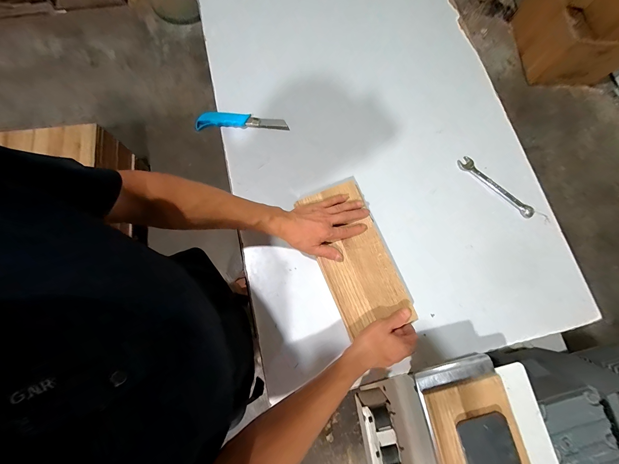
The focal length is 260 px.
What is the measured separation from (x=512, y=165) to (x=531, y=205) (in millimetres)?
102

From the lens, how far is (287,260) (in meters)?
0.569

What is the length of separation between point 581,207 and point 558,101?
73.2cm

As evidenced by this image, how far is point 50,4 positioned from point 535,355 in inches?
116.56

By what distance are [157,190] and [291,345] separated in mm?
367

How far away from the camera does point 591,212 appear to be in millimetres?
1644

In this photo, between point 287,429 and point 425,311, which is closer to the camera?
point 287,429

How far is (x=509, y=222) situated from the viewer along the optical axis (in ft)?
1.940

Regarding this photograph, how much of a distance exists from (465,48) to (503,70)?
64.23 inches

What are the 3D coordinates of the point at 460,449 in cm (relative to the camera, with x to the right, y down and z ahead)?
(22.7, 32.7, 39.4)

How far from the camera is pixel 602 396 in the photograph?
46.3cm

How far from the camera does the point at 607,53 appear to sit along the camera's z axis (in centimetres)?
156.4

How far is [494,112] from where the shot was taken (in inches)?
25.61

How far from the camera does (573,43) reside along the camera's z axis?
1.480 m

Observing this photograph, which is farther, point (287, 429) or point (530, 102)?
point (530, 102)

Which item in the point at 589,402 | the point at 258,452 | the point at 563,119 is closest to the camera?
the point at 258,452

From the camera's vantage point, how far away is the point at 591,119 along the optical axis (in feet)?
5.440

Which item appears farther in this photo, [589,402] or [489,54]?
[489,54]

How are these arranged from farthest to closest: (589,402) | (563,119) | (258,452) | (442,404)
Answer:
1. (563,119)
2. (589,402)
3. (442,404)
4. (258,452)

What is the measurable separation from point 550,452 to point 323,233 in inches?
20.28

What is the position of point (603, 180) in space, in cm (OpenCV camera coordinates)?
(185.2, -32.6, 164.8)

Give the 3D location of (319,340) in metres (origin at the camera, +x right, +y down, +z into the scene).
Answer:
(0.020, 0.217, 0.522)

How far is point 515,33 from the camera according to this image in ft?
5.863
